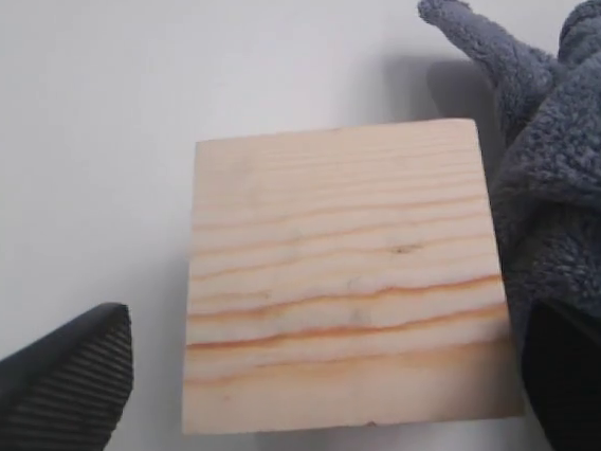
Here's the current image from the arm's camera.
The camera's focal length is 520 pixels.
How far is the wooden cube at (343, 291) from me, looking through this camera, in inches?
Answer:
5.2 inches.
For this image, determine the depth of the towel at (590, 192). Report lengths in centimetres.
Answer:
14.6 centimetres.
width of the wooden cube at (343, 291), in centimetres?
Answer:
8.0 centimetres.
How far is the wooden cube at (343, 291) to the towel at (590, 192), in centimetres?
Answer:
7.5 centimetres.
